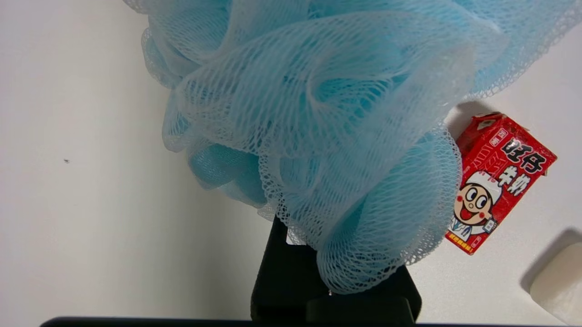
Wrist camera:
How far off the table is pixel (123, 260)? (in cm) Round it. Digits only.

0

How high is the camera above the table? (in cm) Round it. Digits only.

23

